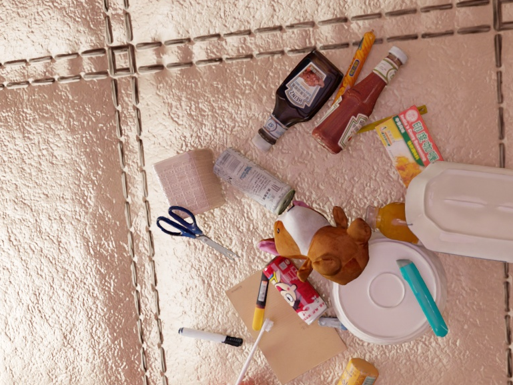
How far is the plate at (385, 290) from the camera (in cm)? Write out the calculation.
Edges: (331, 291), (446, 291)
Real size ≈ 19.9 cm
Apparent size = 446 − 331 = 115 px
Focal length ≈ 610 px
Distance from the camera = focal length × real size ÷ apparent size = 610 × 19.9 ÷ 115 = 105.6 cm
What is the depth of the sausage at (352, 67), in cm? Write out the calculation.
Edges: (370, 31), (336, 102)
Real size ≈ 13.6 cm
Apparent size = √((370 − 336)² + (102 − 31)²) = 79 px
Distance from the camera = focal length × real size ÷ apparent size = 610 × 13.6 ÷ 79 = 105.0 cm
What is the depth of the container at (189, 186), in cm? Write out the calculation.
Edges: (179, 154), (201, 213)
Real size ≈ 11.5 cm
Apparent size = √((201 − 179)² + (213 − 154)²) = 63 px
Distance from the camera = focal length × real size ÷ apparent size = 610 × 11.5 ÷ 63 = 111.3 cm
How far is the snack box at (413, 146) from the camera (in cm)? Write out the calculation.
Edges: (381, 120), (412, 179)
Real size ≈ 11.3 cm
Apparent size = √((412 − 381)² + (179 − 120)²) = 67 px
Distance from the camera = focal length × real size ÷ apparent size = 610 × 11.3 ÷ 67 = 102.9 cm
